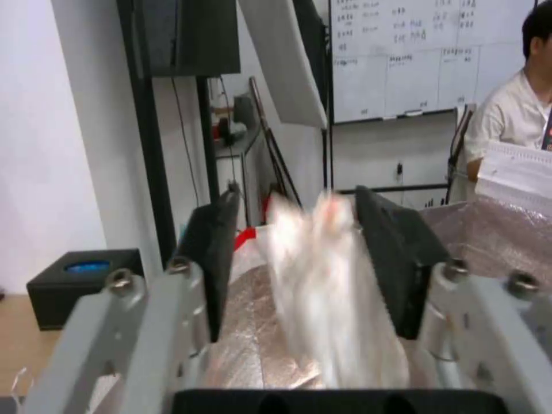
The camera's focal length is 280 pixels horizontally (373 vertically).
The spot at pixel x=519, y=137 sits 141 cm from the camera.
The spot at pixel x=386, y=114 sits 245 cm from the camera.
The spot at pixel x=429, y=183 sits 277 cm from the camera.
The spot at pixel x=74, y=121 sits 64 cm from the camera.
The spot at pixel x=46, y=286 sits 60 cm from the camera.
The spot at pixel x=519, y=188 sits 20 cm from the camera.
